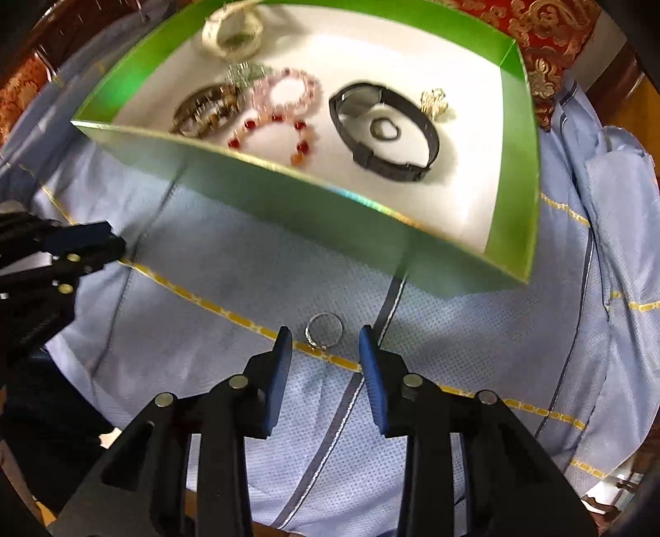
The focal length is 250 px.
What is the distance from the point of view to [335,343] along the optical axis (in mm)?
128

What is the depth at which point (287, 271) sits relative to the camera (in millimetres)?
135

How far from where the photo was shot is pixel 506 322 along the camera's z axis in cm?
12.4

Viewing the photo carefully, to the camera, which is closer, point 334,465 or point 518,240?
point 518,240

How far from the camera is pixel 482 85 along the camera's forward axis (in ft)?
0.496

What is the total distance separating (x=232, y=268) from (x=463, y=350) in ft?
0.453

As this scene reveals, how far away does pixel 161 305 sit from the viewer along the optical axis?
131 mm

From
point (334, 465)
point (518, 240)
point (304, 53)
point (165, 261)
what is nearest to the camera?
point (518, 240)

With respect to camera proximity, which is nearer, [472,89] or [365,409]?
[365,409]

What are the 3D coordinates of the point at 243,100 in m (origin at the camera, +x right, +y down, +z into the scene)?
(-0.063, -0.127, 0.154)

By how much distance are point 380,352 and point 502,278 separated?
0.054 m

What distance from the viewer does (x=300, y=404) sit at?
0.121 meters

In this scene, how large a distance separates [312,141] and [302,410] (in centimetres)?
15.9

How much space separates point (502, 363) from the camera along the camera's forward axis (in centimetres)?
11.9

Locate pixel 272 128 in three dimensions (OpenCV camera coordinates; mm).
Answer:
(-37, -94, 149)

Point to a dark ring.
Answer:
(384, 129)

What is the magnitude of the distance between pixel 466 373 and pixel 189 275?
171mm

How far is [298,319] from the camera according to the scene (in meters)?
0.130
